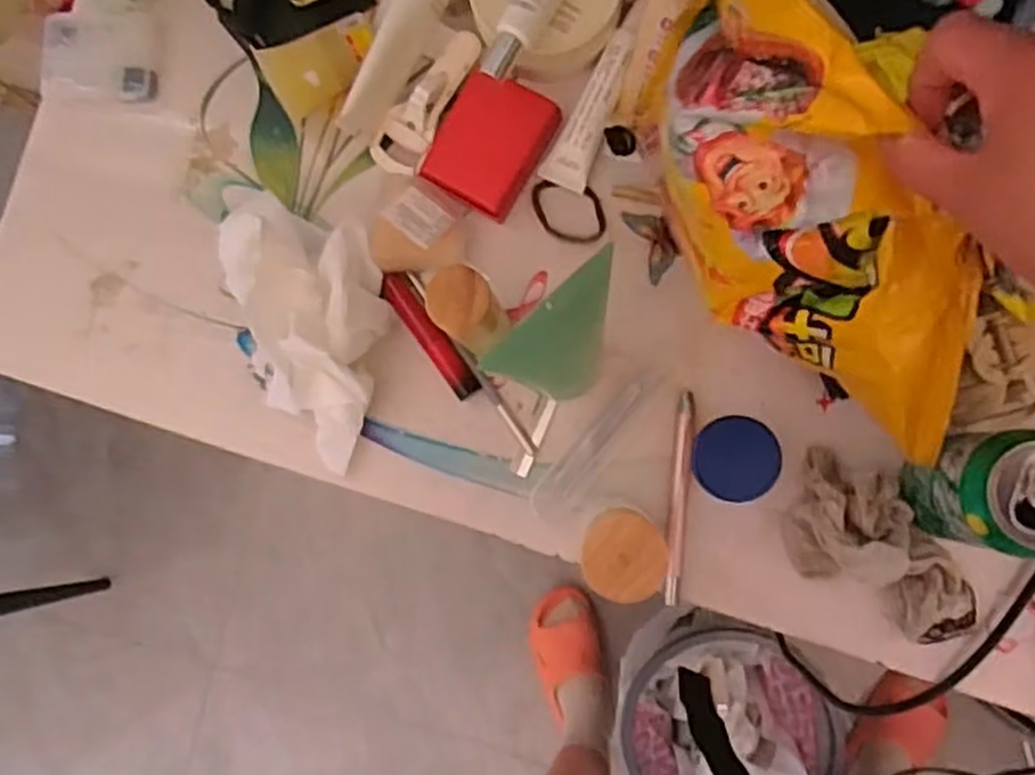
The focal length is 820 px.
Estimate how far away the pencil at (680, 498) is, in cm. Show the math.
Edges: (687, 391), (670, 606)
Real size across the view: about 13.8 cm
Apparent size = sqrt((687 - 670)^2 + (606 - 391)^2) = 216 px
Distance from the camera = focal length * real size / apparent size = 820 * 13.8 / 216 = 52.4 cm
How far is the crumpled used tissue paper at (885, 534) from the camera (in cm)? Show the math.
Edges: (785, 510), (977, 624)
Real size across the view: about 13.3 cm
Apparent size = sqrt((977 - 785)^2 + (624 - 510)^2) = 223 px
Distance from the camera = focal length * real size / apparent size = 820 * 13.3 / 223 = 48.9 cm
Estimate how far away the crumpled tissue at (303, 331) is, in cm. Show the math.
Edges: (243, 188), (340, 475)
Real size across the view: about 19.6 cm
Apparent size = sqrt((340 - 243)^2 + (475 - 188)^2) = 303 px
Distance from the camera = focal length * real size / apparent size = 820 * 19.6 / 303 = 53.0 cm
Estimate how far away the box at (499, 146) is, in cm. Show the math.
Edges: (522, 84), (456, 199)
Real size across the view: about 8.8 cm
Apparent size = sqrt((522 - 456)^2 + (199 - 84)^2) = 133 px
Distance from the camera = focal length * real size / apparent size = 820 * 8.8 / 133 = 54.3 cm
